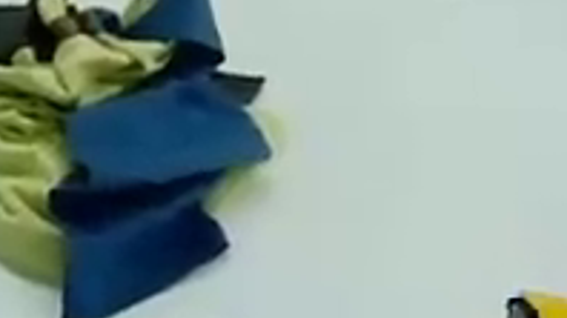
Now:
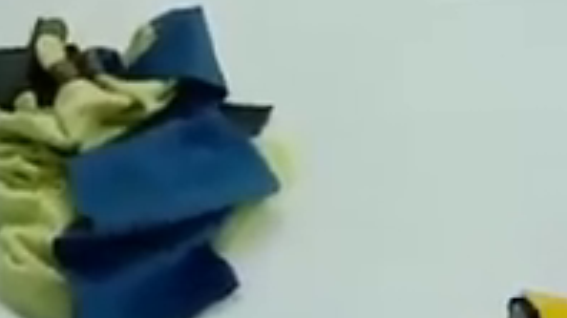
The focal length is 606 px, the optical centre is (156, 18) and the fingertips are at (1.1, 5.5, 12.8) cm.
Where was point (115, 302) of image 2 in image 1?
[109, 255]
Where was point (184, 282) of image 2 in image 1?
[176, 239]
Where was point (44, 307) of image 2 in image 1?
[35, 261]
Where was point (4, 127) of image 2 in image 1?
[1, 80]
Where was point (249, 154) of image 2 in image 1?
[242, 120]
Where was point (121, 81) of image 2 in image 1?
[121, 40]
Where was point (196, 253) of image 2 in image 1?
[187, 212]
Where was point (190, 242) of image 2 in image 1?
[181, 200]
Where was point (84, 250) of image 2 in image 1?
[79, 203]
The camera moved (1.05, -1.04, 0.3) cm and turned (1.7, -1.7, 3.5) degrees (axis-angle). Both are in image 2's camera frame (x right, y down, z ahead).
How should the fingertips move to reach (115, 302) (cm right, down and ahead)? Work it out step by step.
In image 1: (109, 255)
Lens distortion: large, but it mostly cancels out here
Without the rotation = (109, 255) rotated by (-1.7, 1.7, -3.5) degrees = (142, 278)
Disparity in x = 142 - 115 = 27 px
Pixels from centre = 142 - 156 = -14 px
Depth = (focal length * move right - pixels from centre * move ahead) / disparity = (606 * 1.05 - (-14) * 0.3) / 27 = (636.3 - (-4.2)) / 27 = 640.5 / 27 = 23.7 cm
Right of the camera ~ -1.7 cm
Down from the camera ~ 12.1 cm
Offset = (right, down, depth) - fingertips = (-1.7, 12.1, 23.7) - (1.1, 5.5, 12.8) = (-2.8, 6.6, 10.9) cm
Is that point where the fingertips would close? no
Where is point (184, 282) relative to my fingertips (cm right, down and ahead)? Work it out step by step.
In image 1: (176, 239)
Lens distortion: large, but it mostly cancels out here
Without the rotation = (176, 239) rotated by (-1.7, 1.7, -3.5) degrees = (209, 258)
Disparity in x = 209 - 184 = 25 px
Pixels from centre = 209 - 156 = 53 px
Depth = (focal length * move right - pixels from centre * move ahead) / disparity = (606 * 1.05 - 53 * 0.3) / 25 = (636.3 - 15.9) / 25 = 620.4 / 25 = 24.8 cm
Right of the camera ~ 1.2 cm
Down from the camera ~ 11.6 cm
Offset = (right, down, depth) - fingertips = (1.2, 11.6, 24.8) - (1.1, 5.5, 12.8) = (0.1, 6.1, 12.0) cm
Is that point where the fingertips would close? no
